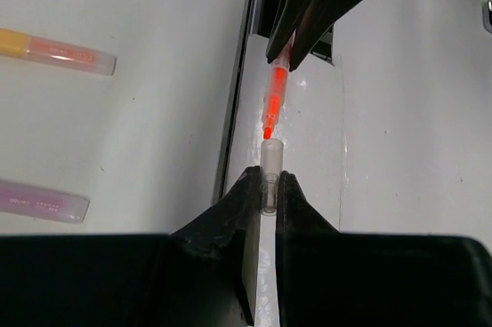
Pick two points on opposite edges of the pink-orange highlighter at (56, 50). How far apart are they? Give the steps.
Actual size ≈ 2.3 cm
Edges: (53, 64), (59, 42)
Apparent size = √((59 - 53)² + (64 - 42)²) = 23 px
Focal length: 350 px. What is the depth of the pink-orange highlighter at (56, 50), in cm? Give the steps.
Distance = focal length · actual size / apparent size = 350 · 2.3 / 23 = 35.0 cm
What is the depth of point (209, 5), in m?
0.441
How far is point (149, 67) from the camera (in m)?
0.384
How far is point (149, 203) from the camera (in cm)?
34.2
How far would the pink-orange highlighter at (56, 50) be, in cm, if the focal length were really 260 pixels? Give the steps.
Distance = focal length · actual size / apparent size = 260 · 2.3 / 23 = 26.0 cm
